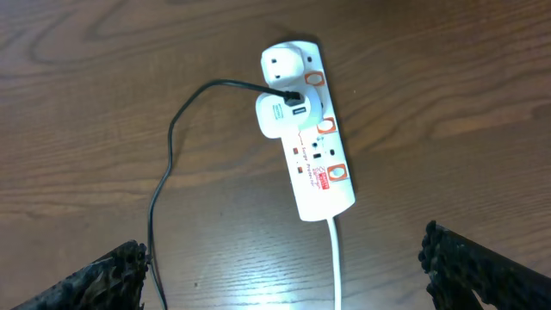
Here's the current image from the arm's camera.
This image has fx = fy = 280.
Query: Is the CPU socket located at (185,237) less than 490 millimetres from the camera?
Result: CPU socket not visible
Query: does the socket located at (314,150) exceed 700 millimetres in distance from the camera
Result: No
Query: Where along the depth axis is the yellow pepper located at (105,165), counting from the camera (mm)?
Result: Not found
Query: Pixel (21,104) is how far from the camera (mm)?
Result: 419 millimetres
